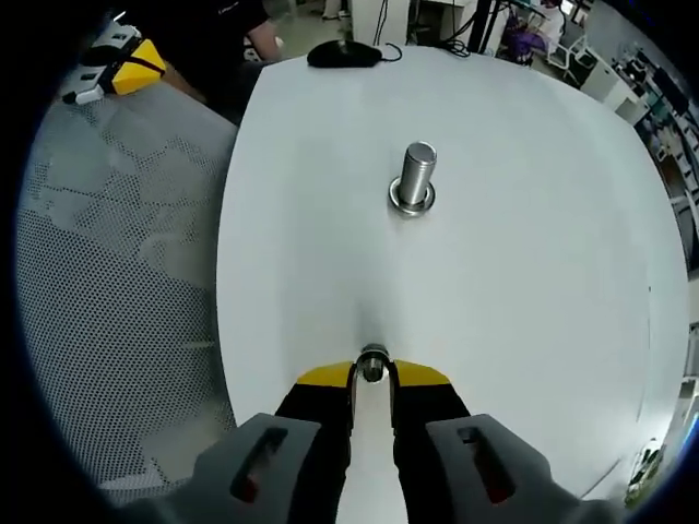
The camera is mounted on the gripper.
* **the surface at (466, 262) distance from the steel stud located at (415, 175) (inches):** 3.2
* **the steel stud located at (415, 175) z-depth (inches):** 5.3
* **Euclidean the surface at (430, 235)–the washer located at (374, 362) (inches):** 4.2
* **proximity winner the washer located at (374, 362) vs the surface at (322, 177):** washer located at (374, 362)
